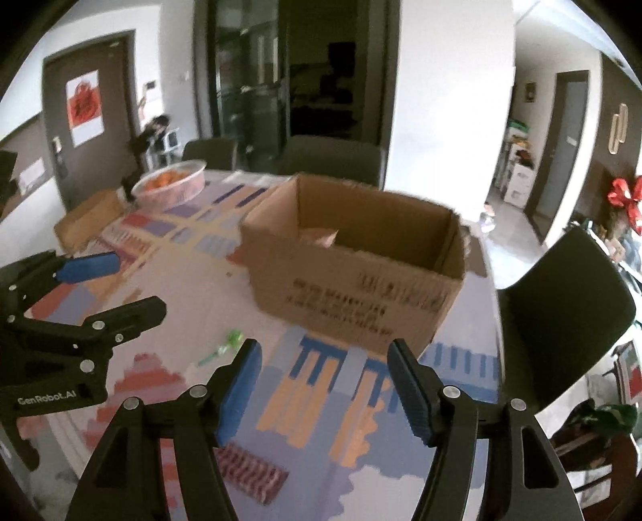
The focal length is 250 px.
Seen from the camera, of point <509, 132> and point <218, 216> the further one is point <509, 132>.
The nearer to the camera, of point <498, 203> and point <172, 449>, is point <172, 449>.
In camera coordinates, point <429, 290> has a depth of 0.198m.
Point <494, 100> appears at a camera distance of 0.764m.
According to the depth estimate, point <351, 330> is 0.285m from the camera.
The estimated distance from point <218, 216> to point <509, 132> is 4.011m.
